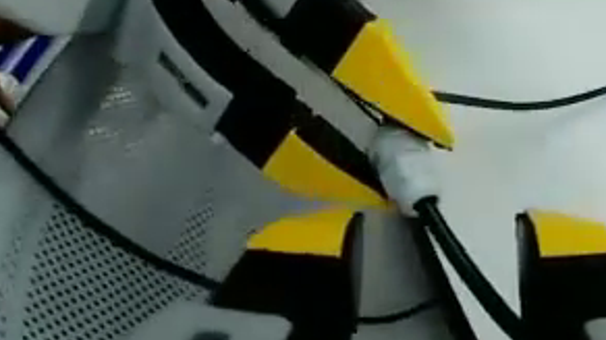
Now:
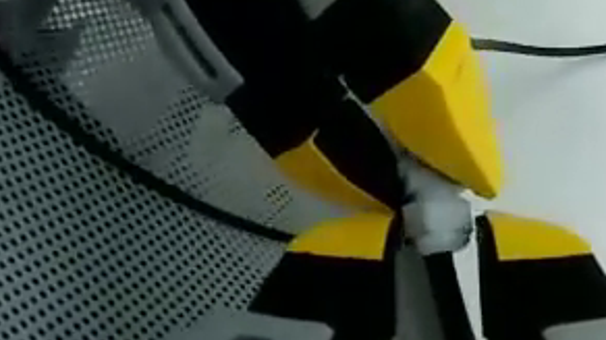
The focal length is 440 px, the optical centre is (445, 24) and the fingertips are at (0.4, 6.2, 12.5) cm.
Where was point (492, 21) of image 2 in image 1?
[474, 91]
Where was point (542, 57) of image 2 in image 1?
[524, 110]
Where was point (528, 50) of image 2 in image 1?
[508, 106]
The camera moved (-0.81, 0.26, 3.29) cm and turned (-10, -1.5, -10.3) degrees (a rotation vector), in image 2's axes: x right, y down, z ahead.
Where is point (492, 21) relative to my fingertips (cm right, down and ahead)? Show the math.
In image 1: (474, 91)
Lens distortion: too large to triangulate
Depth by eye: about 35.9 cm
Right of the camera = (x - centre x) * depth / focal length = (492 - 445) * 35.9 / 440 = 3.8 cm
Down from the camera = (y - centre y) * depth / focal length = (21 - 24) * 35.9 / 440 = -0.2 cm
Offset = (right, down, depth) - fingertips = (3.8, -0.2, 35.9) - (0.4, 6.2, 12.5) = (3.4, -6.4, 23.4) cm
Would the fingertips close on that exact spot? no
